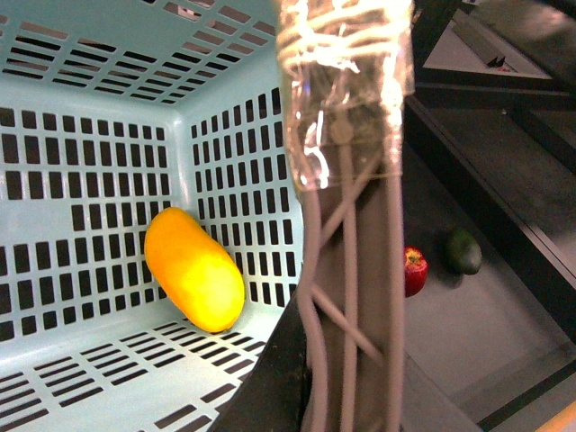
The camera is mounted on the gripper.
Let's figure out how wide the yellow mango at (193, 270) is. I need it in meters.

From the image, the width of the yellow mango at (193, 270) is estimated at 0.057m.

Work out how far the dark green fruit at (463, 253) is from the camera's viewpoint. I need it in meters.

The estimated depth of the dark green fruit at (463, 253) from the camera is 0.690m.

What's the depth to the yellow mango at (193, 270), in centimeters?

The depth of the yellow mango at (193, 270) is 27.5cm.

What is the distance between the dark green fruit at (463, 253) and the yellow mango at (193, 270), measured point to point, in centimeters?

The estimated distance from the yellow mango at (193, 270) to the dark green fruit at (463, 253) is 58.4cm.

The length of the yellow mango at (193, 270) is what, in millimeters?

The longest visible dimension of the yellow mango at (193, 270) is 105mm.

